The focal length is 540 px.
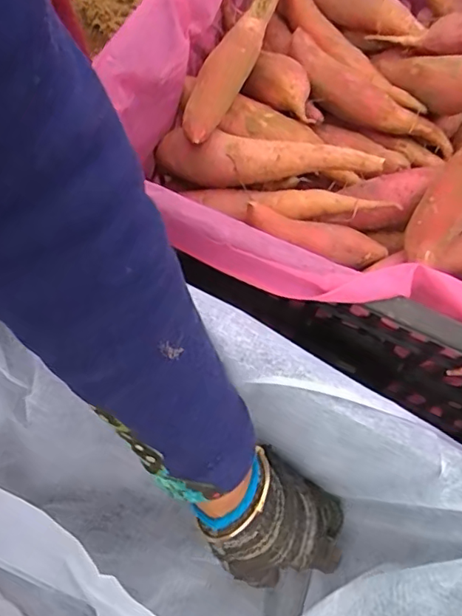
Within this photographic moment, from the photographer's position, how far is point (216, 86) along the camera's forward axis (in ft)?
1.27

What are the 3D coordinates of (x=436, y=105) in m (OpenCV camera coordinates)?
(0.161, -0.159, 0.423)

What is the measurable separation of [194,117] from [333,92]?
12.8 cm

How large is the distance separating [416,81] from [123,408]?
342mm

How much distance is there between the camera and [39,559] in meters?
0.39

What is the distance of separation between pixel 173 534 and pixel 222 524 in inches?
4.70

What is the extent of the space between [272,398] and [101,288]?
16.4 centimetres

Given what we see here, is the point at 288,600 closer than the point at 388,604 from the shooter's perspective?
No

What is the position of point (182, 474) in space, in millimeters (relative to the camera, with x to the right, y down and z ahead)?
(-29, 97, 314)

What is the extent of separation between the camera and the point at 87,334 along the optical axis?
24.6cm

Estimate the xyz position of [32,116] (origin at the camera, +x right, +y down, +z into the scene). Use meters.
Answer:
(-0.070, -0.068, 0.186)

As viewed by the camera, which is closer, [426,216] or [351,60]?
[426,216]

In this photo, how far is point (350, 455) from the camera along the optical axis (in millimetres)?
375

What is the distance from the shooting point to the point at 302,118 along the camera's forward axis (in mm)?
424

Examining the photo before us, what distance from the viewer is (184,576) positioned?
42.9 cm

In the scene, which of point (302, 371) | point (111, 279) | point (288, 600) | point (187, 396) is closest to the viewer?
point (111, 279)

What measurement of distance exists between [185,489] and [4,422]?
169mm

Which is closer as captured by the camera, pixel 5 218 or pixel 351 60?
pixel 5 218

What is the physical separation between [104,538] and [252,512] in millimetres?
156

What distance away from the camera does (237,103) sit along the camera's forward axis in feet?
1.40

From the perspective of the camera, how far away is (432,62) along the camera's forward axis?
0.42m

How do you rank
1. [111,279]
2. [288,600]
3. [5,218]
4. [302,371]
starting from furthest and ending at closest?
[288,600] → [302,371] → [111,279] → [5,218]

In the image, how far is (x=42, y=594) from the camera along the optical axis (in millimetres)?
392
